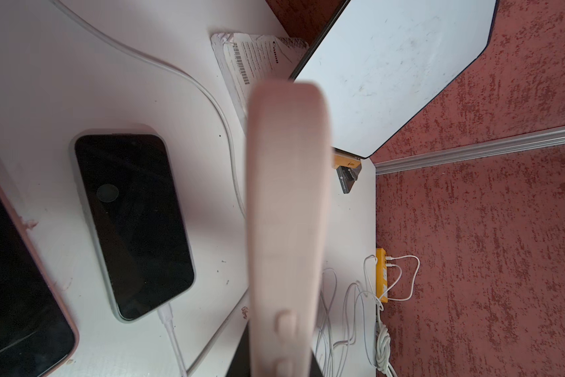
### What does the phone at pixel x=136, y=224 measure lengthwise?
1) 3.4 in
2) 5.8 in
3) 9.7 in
2

